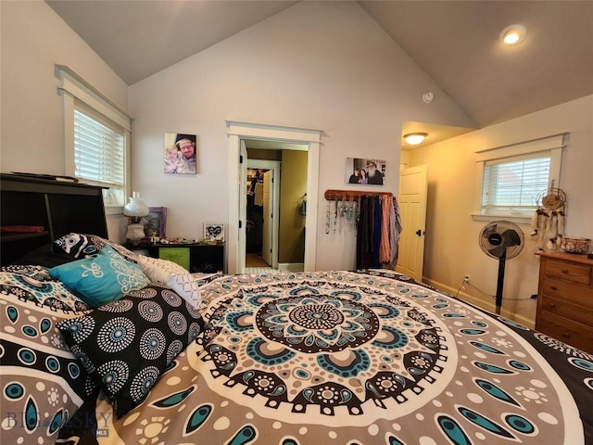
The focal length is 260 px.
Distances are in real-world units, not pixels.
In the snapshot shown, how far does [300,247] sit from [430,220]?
7.29ft

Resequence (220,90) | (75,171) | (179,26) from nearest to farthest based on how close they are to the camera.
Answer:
(75,171) < (179,26) < (220,90)

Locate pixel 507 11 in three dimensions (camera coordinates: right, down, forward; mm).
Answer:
(1748, -1748, 2137)

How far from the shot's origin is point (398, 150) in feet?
10.4

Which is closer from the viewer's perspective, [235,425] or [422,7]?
[235,425]

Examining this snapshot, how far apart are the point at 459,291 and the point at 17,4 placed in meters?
4.78

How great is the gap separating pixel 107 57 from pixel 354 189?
8.64ft

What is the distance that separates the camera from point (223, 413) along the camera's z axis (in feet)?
2.27

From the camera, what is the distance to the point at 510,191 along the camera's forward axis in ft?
9.84

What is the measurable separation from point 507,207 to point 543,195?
1.32ft

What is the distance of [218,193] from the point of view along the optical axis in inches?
109

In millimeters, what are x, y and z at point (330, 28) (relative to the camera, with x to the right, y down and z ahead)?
(380, -2184, 2898)

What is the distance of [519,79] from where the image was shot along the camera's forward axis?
2.51 m

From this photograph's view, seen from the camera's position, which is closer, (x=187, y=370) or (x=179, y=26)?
(x=187, y=370)

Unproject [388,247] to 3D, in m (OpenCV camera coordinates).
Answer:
(1.10, 0.29, 3.07)

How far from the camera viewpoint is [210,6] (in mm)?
2189

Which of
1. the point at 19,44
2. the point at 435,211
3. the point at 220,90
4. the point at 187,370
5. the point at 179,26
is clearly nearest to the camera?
the point at 187,370

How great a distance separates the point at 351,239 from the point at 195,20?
2.67m

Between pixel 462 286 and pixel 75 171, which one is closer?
pixel 75 171

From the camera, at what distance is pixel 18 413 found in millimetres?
529

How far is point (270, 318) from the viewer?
1.22 meters

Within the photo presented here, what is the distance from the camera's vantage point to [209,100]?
2688 mm

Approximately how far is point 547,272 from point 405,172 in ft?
7.01
